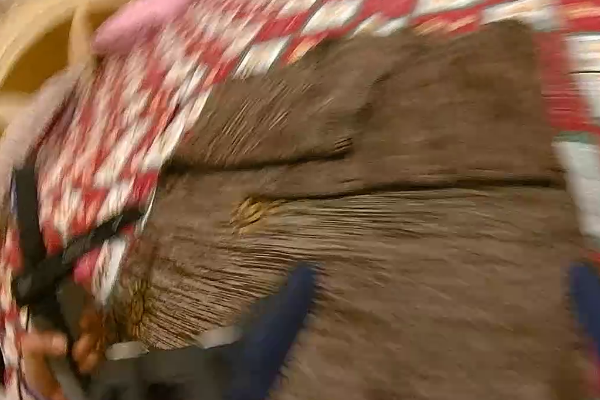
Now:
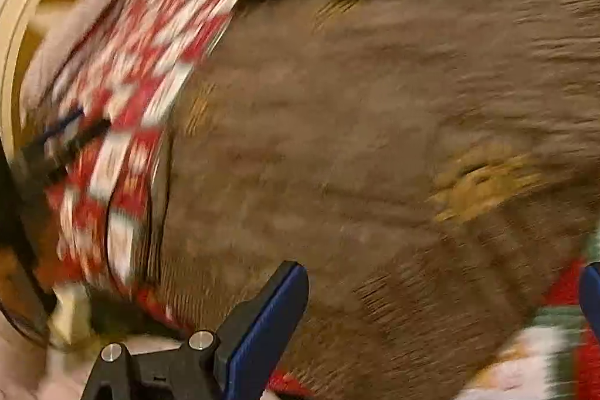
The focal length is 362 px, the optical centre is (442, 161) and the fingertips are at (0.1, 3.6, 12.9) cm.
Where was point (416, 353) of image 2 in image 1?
out of view
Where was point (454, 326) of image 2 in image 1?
out of view
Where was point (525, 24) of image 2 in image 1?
[461, 266]
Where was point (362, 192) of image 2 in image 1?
out of view
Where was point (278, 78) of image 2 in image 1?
[202, 304]
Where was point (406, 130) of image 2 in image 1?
out of view
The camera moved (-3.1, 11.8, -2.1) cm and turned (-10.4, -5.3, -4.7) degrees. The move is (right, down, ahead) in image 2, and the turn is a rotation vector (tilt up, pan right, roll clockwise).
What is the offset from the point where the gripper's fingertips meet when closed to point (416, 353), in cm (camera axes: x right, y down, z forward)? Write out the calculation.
Same point in image 1: out of view, so can't triangulate
Depth ~ 14.2 cm
Right of the camera ~ -1.1 cm
Down from the camera ~ 8.4 cm
Offset = (right, down, depth) - fingertips = (-1.1, 8.4, 14.2) - (0.1, 3.6, 12.9) = (-1.2, 4.8, 1.3) cm
If I closed now, would that point be between the fingertips? no
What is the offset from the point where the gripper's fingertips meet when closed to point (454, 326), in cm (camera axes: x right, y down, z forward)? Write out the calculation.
Same point in image 1: out of view, so can't triangulate
Depth ~ 14.6 cm
Right of the camera ~ 0.5 cm
Down from the camera ~ 7.2 cm
Offset = (right, down, depth) - fingertips = (0.5, 7.2, 14.6) - (0.1, 3.6, 12.9) = (0.4, 3.6, 1.7) cm
If I closed now, would that point be between the fingertips? no
